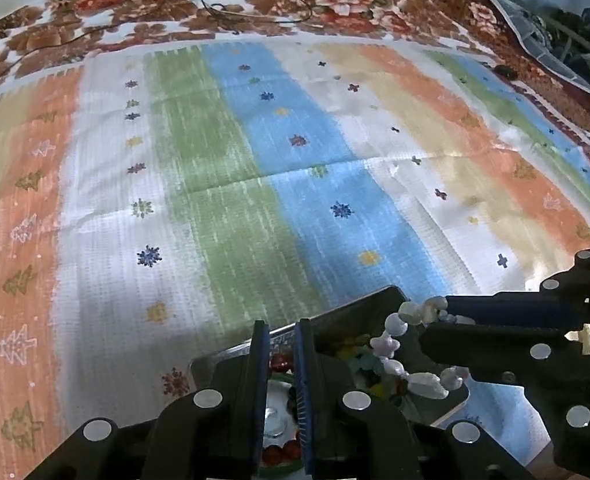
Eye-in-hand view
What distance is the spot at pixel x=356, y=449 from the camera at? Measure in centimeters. 6.7 cm.
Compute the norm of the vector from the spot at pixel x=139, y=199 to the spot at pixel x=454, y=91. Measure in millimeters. ~612 mm
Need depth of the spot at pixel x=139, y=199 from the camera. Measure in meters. The depth is 0.333 m.
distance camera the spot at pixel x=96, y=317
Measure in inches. About 9.7 in from the camera.
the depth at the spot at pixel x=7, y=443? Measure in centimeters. It's 16.2 cm away.
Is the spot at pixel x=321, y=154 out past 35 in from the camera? No.
